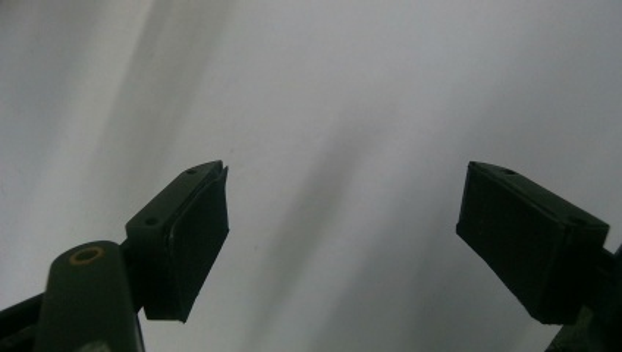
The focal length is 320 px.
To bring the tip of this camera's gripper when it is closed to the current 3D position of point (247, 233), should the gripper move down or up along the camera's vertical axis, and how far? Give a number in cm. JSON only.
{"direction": "down", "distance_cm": 2.5}

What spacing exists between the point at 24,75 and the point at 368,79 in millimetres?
192

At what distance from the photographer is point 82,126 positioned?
176 millimetres

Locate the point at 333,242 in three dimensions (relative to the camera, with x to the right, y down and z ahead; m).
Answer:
(0.013, 0.035, 0.165)

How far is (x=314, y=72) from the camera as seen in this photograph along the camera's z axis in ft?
0.515

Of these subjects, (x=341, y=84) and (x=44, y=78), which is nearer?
(x=341, y=84)

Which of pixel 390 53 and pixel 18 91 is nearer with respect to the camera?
pixel 390 53

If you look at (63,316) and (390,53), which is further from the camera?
(390,53)

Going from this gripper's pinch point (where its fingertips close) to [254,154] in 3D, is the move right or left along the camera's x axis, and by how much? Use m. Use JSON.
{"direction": "left", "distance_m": 0.039}

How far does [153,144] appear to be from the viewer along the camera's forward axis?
17.2cm

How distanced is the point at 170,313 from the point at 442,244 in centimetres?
13.0

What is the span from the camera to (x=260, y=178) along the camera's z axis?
0.166 metres

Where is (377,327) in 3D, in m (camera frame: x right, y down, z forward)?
(0.036, 0.081, 0.167)

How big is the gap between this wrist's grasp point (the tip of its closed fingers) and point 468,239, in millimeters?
44

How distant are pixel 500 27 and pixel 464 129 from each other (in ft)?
0.159

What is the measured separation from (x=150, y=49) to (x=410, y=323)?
0.651 feet

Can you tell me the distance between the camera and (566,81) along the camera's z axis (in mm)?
143

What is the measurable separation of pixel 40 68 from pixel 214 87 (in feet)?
0.339

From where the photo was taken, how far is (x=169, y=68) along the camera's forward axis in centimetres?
16.7

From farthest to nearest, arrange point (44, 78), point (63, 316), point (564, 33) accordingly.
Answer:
point (44, 78)
point (564, 33)
point (63, 316)

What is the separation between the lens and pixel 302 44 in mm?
156

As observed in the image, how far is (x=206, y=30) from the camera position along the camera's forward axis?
16.2 cm

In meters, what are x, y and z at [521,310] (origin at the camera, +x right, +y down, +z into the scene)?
(0.105, 0.067, 0.156)

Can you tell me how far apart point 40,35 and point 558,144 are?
0.896 ft

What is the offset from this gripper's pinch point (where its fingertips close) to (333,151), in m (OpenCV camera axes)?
(0.001, -0.018, 0.047)

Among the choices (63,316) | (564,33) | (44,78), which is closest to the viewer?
(63,316)

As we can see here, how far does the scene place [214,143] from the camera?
16.7 centimetres
